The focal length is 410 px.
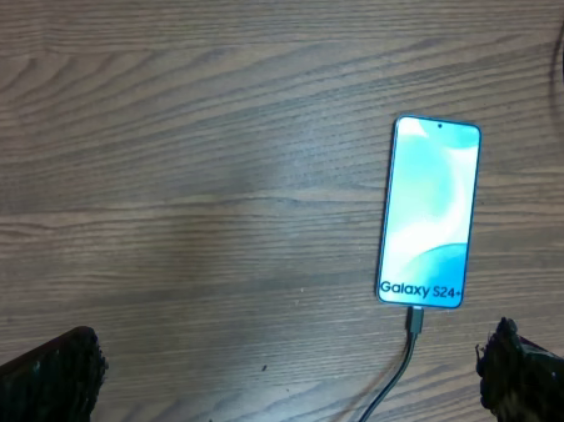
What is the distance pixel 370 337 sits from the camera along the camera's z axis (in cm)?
34.3

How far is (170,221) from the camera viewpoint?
1.090ft

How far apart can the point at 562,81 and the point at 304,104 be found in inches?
9.19

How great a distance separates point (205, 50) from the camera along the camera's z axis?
33.2 cm

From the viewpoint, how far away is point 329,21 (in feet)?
1.104

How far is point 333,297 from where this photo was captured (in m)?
0.340

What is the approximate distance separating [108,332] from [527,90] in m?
0.411

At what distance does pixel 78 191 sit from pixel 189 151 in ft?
0.304

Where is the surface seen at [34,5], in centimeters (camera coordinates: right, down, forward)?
(-19.5, -16.2, 32.5)

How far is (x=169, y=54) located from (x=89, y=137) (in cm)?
9.2

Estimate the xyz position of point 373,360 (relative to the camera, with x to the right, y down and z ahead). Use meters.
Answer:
(0.078, 0.127, 0.343)

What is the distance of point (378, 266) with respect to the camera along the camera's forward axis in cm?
34.2

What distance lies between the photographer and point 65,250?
329mm

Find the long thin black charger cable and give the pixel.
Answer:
(412, 322)

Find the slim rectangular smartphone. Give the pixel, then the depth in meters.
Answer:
(430, 212), 0.335 meters

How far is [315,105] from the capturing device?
0.337 m
